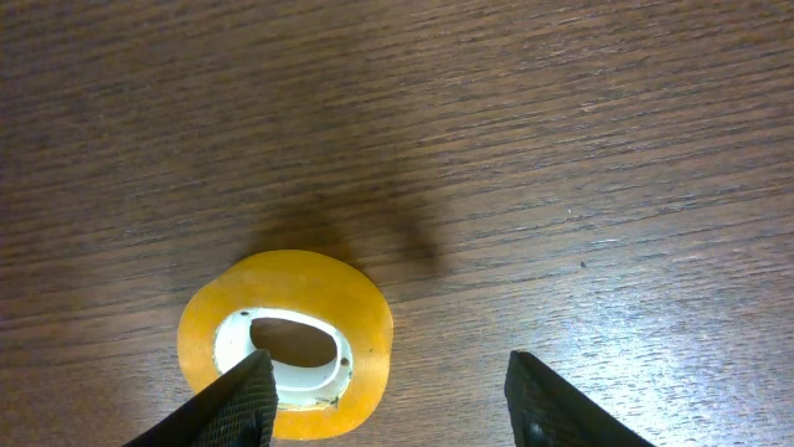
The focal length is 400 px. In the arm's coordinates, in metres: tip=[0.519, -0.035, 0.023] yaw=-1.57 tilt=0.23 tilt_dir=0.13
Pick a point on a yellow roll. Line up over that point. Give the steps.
Yellow roll: pixel (290, 279)
Going straight down, the gripper lands at: (395, 328)
Error right in the image ≈ -0.027 m
Error up in the image ≈ 0.017 m
Image right, in the arm's axes = (cos(yaw), sin(yaw)) = (cos(-1.57), sin(-1.57)) = (0.001, -1.000)
Image up, in the arm's axes = (-sin(yaw), cos(yaw)) = (1.000, 0.001)
Move = error right × image right + error up × image up = -0.027 × (0.001, -1.000) + 0.017 × (1.000, 0.001) = (0.017, 0.027) m
Target = tip + move = (0.519, -0.035) + (0.017, 0.027) = (0.536, -0.008) m
Distance to move = √(0.017² + 0.027²) = 0.032 m
Lined up before the move (within 0.02 m)? 0.032 ≥ 0.02, so no
